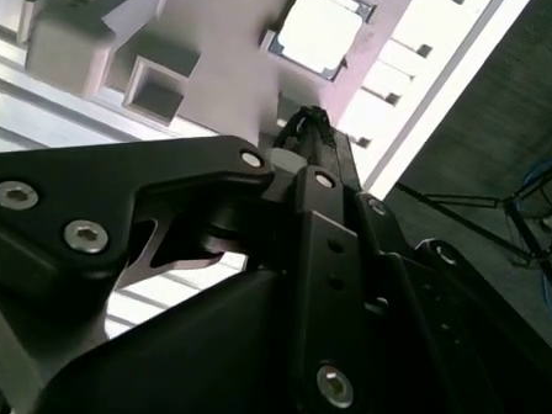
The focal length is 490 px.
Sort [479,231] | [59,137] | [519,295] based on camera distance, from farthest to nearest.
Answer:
[519,295]
[479,231]
[59,137]

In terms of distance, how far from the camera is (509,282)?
156.8cm

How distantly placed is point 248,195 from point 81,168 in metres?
0.037

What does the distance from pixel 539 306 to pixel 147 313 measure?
153.4 cm

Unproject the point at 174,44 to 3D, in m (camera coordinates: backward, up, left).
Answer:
(-0.322, 0.108, 0.068)

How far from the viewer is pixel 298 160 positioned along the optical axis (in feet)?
0.455

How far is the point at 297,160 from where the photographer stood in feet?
0.454

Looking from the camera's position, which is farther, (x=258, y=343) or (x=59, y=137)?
(x=59, y=137)

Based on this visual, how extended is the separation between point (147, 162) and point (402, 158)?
0.301 m

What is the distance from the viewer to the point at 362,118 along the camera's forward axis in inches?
13.99

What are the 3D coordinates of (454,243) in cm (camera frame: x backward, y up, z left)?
(-148.0, -11.0, -54.1)

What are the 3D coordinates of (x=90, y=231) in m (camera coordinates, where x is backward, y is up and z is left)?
(-0.078, -0.004, 0.029)

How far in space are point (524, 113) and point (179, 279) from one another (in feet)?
3.628

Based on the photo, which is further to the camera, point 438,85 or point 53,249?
point 438,85

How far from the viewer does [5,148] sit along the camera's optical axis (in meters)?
0.381

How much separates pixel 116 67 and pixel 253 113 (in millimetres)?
100

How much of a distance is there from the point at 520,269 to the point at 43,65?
1.614 meters

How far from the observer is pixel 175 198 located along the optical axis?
0.328 feet

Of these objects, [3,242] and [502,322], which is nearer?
[3,242]

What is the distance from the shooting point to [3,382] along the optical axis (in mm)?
75

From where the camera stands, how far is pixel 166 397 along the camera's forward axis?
0.063 meters

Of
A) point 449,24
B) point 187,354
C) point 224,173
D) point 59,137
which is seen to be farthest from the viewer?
point 59,137

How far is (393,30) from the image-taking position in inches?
12.19
